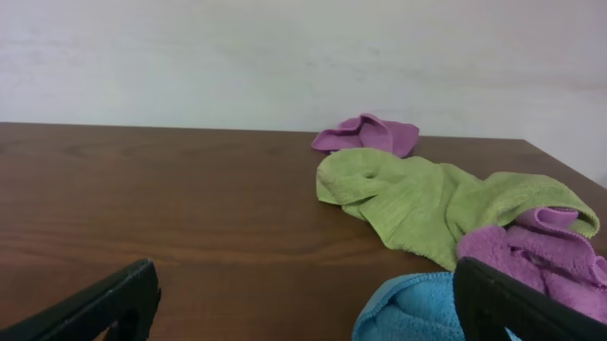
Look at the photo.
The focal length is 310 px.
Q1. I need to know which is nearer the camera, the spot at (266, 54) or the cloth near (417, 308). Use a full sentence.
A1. From the camera's viewpoint, the closer of the spot at (266, 54) and the cloth near (417, 308) is the cloth near (417, 308).

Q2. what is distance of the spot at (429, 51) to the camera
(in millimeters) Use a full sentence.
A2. The depth of the spot at (429, 51) is 570 millimeters.

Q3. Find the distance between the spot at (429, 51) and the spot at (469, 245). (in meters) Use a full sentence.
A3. The real-world distance between the spot at (429, 51) and the spot at (469, 245) is approximately 0.404 meters.

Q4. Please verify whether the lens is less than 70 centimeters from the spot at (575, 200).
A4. yes

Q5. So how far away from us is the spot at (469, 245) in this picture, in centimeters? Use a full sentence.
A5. The estimated depth of the spot at (469, 245) from the camera is 30.4 centimeters.

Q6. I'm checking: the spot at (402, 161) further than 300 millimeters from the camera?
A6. yes

